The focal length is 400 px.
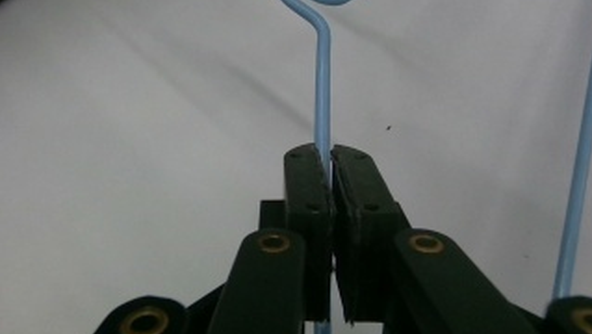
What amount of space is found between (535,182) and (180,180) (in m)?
0.140

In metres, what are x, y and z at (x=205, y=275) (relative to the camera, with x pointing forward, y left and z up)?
(0.157, 0.035, -0.042)

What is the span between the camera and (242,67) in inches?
7.40

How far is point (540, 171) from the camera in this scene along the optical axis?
0.505 ft

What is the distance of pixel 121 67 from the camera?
0.197m

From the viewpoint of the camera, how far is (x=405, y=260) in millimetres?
65

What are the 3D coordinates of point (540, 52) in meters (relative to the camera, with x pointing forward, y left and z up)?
(0.171, -0.104, 0.049)

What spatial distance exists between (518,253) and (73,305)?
17.0 centimetres

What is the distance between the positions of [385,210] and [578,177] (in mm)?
118

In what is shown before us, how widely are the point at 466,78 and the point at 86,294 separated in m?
0.180

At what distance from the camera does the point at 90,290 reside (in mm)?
161

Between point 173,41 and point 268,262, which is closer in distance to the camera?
point 268,262

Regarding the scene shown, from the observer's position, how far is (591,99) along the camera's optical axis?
0.161m

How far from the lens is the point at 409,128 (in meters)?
0.167

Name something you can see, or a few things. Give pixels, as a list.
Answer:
- wire [323,71]

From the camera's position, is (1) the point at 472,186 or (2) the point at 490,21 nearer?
(1) the point at 472,186

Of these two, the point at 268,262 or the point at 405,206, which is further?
the point at 405,206

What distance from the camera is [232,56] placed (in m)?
0.191
